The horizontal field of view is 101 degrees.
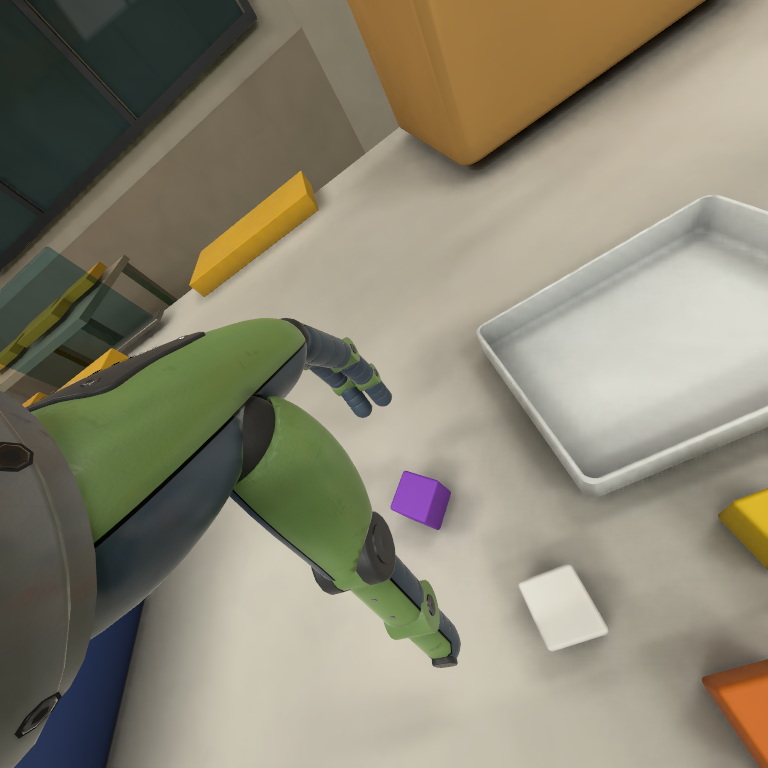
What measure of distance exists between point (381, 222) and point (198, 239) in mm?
3200

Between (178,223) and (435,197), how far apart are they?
326.5cm

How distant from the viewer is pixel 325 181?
2.88 metres

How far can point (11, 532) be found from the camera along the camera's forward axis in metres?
0.03

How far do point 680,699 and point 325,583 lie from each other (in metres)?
0.17

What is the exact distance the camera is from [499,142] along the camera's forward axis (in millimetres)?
399

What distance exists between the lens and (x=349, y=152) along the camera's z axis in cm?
276.6

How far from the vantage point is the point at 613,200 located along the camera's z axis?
0.967 feet

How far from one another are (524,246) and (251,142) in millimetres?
3128

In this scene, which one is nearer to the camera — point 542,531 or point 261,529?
point 542,531

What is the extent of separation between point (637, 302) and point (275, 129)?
3.22 meters

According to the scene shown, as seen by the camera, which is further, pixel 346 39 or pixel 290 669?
pixel 346 39

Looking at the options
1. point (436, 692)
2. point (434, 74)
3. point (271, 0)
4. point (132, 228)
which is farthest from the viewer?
point (132, 228)

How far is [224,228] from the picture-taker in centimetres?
295.1

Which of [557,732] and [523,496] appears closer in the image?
[557,732]

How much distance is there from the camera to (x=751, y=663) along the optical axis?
0.13 m

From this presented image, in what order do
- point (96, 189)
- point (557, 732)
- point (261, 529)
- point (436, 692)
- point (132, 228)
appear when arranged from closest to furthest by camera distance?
1. point (557, 732)
2. point (436, 692)
3. point (261, 529)
4. point (96, 189)
5. point (132, 228)

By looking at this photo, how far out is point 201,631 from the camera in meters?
0.27

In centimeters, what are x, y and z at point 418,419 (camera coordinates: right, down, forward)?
(3.0, 3.1, 27.4)

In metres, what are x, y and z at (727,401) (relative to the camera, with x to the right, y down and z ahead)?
(0.191, 0.010, 0.176)

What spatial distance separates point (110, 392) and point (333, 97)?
3329mm

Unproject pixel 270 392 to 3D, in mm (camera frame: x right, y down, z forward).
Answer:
(-32, 2, 89)

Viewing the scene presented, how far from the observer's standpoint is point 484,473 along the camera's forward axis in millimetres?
223
